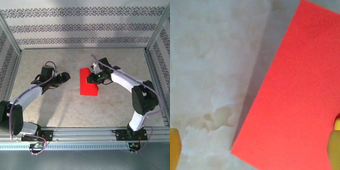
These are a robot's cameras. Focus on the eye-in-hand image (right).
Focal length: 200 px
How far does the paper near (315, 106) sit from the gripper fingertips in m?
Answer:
0.130
